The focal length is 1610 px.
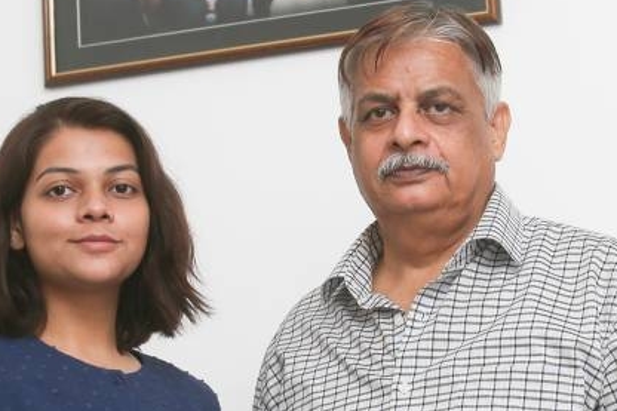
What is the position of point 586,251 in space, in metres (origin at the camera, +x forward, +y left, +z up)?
(1.82, -0.32, -0.05)

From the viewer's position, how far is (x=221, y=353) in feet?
8.32

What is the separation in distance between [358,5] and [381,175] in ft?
2.53

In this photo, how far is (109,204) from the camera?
1890 mm

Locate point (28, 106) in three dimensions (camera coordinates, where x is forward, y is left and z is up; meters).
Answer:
(2.75, 0.47, 0.17)

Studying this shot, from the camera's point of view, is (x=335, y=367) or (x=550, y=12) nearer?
(x=335, y=367)

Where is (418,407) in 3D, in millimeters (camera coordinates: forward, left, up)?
(1759, -121, -221)

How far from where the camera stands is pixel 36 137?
1.90 m

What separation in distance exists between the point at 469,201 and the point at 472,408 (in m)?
0.27

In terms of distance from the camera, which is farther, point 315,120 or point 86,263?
point 315,120

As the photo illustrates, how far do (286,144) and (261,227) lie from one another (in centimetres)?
14

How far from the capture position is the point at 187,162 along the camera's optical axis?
2628 mm

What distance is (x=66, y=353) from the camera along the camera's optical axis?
1.87 metres

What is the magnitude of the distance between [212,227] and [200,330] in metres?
0.17

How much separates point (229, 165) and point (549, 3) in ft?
1.87

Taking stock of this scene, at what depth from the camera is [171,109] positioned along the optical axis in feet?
8.73

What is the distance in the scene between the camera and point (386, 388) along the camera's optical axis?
1.80 m

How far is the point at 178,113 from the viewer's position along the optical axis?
2.65 m

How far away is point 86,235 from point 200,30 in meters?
0.86

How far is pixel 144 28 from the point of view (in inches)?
106

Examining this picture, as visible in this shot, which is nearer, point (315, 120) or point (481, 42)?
point (481, 42)
